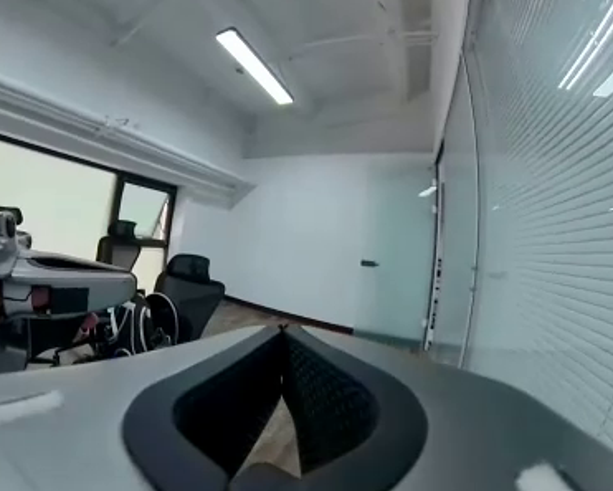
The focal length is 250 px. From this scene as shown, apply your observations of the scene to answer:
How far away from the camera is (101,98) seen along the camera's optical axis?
1.69 metres

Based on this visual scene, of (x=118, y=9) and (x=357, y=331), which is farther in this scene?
(x=357, y=331)

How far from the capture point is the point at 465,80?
3.403 ft

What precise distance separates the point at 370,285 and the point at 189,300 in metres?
2.08

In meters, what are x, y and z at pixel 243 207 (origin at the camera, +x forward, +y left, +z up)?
(3.635, 0.948, 0.564)

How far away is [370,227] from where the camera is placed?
2.89m

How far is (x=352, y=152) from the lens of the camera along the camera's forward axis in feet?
9.86

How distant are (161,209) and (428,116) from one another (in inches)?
143.42

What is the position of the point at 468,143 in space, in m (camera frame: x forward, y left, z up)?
(1.139, -0.882, 0.527)

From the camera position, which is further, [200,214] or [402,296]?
[200,214]

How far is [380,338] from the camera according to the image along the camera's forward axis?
2.81 meters

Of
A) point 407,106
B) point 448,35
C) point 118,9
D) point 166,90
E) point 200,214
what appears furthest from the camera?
point 200,214

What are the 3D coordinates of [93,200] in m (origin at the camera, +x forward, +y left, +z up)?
(2.145, 2.303, 0.417)

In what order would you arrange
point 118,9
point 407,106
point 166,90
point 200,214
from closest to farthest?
point 118,9 < point 166,90 < point 407,106 < point 200,214

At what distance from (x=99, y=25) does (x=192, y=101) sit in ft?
4.55

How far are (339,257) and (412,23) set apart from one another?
2623 millimetres

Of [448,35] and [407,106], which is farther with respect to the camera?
[407,106]

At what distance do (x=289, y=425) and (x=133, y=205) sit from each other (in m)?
2.80

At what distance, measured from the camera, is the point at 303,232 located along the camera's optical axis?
3.25 meters

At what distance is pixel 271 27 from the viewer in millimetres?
1867

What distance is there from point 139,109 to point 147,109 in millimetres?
98

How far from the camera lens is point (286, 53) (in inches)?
87.48

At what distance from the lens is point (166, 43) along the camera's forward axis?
1938 millimetres
